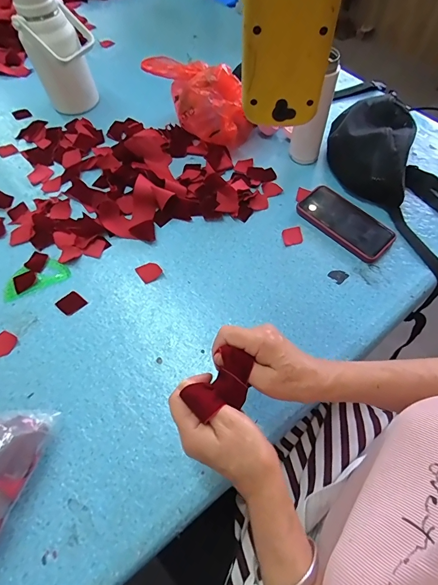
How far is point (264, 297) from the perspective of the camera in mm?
518

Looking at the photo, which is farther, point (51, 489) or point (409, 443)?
point (51, 489)

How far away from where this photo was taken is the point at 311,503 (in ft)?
1.347

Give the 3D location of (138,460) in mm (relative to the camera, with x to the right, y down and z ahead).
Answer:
(-93, 195, 427)

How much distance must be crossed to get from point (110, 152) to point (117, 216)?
162 millimetres

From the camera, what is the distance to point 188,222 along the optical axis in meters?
0.596

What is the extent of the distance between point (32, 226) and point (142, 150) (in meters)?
0.235

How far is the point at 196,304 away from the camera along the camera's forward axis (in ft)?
1.689

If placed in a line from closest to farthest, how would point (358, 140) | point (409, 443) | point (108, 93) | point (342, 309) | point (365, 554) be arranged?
1. point (365, 554)
2. point (409, 443)
3. point (342, 309)
4. point (358, 140)
5. point (108, 93)

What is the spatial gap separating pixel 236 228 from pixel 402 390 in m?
0.351

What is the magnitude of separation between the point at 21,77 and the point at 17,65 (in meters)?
0.049

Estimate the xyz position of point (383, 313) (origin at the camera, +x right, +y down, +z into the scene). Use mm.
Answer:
(243, 30, 494)

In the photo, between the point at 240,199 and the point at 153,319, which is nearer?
the point at 153,319

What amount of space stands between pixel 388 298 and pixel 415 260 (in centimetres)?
9.0

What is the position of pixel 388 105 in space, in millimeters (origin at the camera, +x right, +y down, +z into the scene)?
(325, -359, 612)

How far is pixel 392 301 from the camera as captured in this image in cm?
50.1

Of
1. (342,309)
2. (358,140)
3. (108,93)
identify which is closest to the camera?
(342,309)

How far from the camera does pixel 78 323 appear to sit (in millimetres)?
515

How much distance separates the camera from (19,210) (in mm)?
622

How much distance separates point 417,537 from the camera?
227mm

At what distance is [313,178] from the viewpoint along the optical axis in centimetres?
63.2

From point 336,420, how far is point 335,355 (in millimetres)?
93

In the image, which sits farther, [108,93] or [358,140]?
[108,93]
